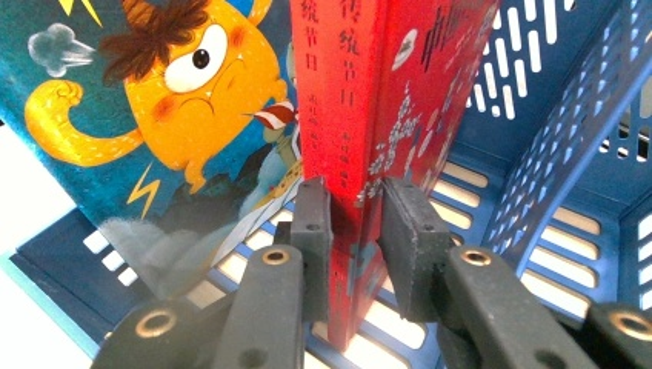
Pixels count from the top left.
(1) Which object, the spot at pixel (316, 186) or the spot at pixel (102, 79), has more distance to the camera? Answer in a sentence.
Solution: Between the spot at pixel (316, 186) and the spot at pixel (102, 79), the greater distance from the camera belongs to the spot at pixel (102, 79).
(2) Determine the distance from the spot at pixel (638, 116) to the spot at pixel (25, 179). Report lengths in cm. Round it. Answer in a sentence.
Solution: Between the spot at pixel (638, 116) and the spot at pixel (25, 179), the distance is 45 centimeters.
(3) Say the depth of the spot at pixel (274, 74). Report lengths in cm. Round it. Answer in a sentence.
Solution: Judging by eye, the spot at pixel (274, 74) is 19 centimeters from the camera.
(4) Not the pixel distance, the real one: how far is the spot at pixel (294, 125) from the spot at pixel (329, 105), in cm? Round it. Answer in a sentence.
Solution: The actual distance between the spot at pixel (294, 125) and the spot at pixel (329, 105) is close to 14 centimeters.
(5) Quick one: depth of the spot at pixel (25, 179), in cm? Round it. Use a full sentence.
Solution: The distance from the camera to the spot at pixel (25, 179) comes out to 27 centimeters.
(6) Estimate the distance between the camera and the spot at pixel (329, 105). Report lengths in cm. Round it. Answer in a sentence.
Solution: Judging by eye, the spot at pixel (329, 105) is 8 centimeters from the camera.
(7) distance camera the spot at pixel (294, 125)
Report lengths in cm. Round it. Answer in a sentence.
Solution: The distance from the camera to the spot at pixel (294, 125) is 22 centimeters.
